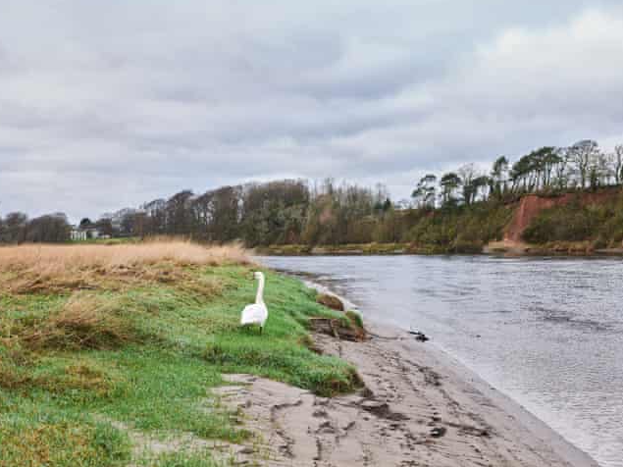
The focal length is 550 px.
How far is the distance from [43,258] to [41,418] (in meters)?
11.1

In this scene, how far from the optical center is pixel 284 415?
6428 millimetres

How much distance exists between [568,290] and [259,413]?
24284mm

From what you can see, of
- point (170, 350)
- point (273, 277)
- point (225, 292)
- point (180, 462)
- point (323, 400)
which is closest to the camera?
point (180, 462)

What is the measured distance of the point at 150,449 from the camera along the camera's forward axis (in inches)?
186

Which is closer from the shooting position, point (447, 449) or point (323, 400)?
point (447, 449)

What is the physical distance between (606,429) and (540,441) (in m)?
1.49

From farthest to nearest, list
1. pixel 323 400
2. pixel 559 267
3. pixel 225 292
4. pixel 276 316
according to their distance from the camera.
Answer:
pixel 559 267 → pixel 225 292 → pixel 276 316 → pixel 323 400

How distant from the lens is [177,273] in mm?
17751

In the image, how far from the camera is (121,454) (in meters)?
4.56

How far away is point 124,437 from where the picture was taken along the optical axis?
494 centimetres

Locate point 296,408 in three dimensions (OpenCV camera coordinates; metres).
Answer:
(-0.17, 2.16, 6.82)

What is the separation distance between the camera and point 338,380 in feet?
28.2

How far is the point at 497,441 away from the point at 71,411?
197 inches

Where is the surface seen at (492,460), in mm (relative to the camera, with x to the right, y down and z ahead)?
(2020, 2546, 5998)

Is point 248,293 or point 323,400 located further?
point 248,293

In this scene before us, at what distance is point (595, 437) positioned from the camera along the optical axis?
770cm

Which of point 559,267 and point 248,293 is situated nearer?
point 248,293

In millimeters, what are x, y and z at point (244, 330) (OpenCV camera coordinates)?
(-1315, 1931, 11130)

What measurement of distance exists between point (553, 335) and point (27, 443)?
48.3 ft

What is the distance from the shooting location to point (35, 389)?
6268mm

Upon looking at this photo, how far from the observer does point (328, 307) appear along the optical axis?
61.5ft

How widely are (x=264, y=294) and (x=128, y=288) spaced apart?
5.11 meters
